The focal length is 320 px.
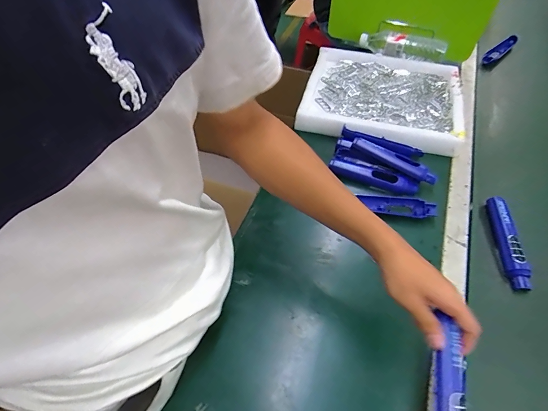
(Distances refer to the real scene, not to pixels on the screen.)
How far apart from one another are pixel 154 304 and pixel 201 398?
208 mm

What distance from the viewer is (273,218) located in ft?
1.93

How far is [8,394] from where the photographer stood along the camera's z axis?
0.939 feet

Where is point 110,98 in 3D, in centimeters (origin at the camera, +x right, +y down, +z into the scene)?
(-8.6, -5.6, 17.1)

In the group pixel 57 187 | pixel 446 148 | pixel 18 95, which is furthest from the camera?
pixel 446 148

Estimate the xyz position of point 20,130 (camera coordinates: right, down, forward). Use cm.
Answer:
(-11.6, -3.4, 15.0)

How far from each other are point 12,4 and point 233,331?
43.0cm

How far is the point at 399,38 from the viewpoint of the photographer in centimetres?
83.3

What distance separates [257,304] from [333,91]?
1.748 feet

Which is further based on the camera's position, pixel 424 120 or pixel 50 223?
pixel 424 120

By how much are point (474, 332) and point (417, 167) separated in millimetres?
346

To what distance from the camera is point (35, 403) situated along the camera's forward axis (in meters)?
0.29

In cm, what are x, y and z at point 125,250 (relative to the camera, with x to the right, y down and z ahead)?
(-11.0, 3.3, 24.1)

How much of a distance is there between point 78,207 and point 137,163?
0.140 ft

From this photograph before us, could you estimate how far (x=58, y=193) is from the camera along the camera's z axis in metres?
0.18

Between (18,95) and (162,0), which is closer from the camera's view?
(18,95)

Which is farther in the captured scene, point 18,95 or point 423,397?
point 423,397

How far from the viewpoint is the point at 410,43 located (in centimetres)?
84.4

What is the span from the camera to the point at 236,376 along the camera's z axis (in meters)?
0.44

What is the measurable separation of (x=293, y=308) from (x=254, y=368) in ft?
0.33

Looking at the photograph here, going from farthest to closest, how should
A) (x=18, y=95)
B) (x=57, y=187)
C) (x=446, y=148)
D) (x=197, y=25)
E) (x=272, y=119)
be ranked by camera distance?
(x=446, y=148)
(x=272, y=119)
(x=197, y=25)
(x=57, y=187)
(x=18, y=95)

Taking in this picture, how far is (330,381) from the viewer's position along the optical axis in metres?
0.43

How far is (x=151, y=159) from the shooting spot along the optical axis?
0.718 feet
